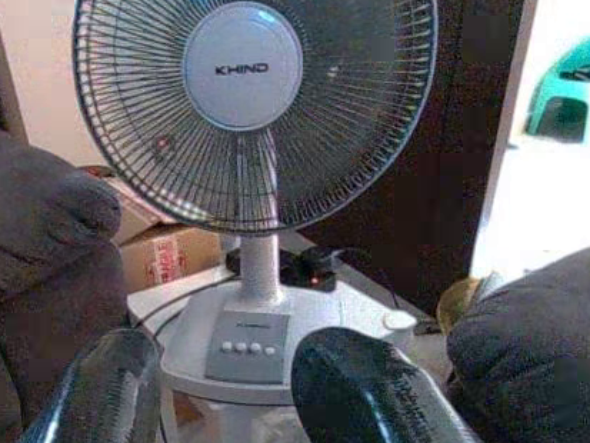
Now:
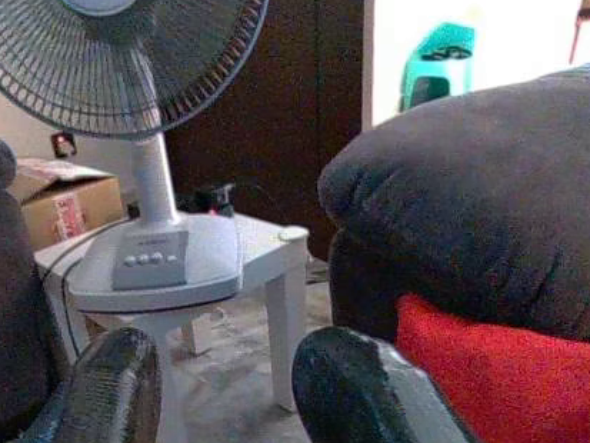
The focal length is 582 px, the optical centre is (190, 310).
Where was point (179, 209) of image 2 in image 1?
[282, 280]
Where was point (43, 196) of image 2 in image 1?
[143, 237]
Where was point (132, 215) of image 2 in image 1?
[229, 267]
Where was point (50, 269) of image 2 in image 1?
[142, 321]
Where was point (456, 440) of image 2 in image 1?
on the gripper
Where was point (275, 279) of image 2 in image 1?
hidden
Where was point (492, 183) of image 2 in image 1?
out of view
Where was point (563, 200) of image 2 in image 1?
out of view
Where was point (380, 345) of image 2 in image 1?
on the gripper
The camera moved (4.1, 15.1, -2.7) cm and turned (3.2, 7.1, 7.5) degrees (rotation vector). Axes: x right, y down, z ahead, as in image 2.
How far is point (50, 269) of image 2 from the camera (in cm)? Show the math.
In image 1: (142, 321)
Lens distortion: small
With the camera's turn undone = (142, 321) rotated by (-3.2, -7.1, -7.5) degrees = (72, 365)
Parallax in y = 365 − 269 = 96 px
Pixels from centre = 365 − 310 = 55 px
Depth = (focal length × move down − pixels from centre × move ahead) / parallax = (582 × 15.1 − 55 × (-2.7)) / 96 = (8788.2 − (-148.5)) / 96 = 8936.7 / 96 = 93.1 cm
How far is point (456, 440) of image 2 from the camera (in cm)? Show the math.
In image 1: it moves with the camera, so can't triangulate
Depth ≈ 6.4 cm
